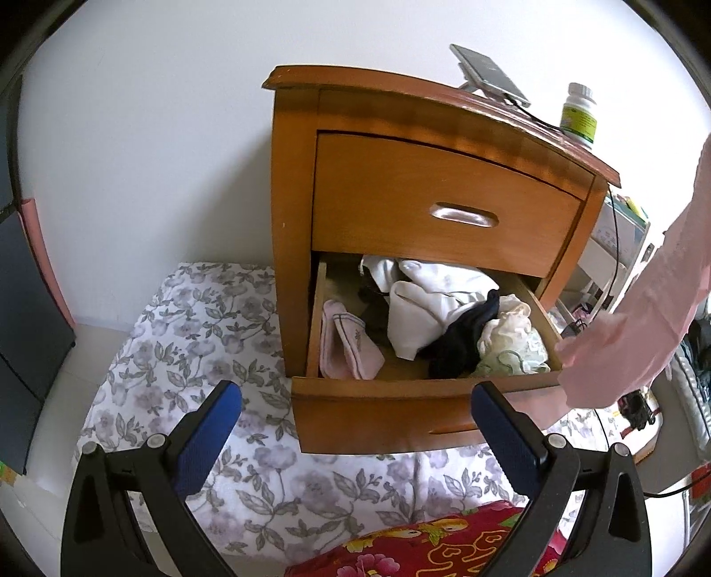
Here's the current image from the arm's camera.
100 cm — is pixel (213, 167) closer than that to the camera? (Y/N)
Y

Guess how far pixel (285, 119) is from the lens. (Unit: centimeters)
22.2 cm

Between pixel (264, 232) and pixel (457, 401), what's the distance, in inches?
26.4 in

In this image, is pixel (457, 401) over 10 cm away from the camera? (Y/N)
Y

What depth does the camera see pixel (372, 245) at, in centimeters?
33.5 cm

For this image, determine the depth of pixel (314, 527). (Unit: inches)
11.8 in

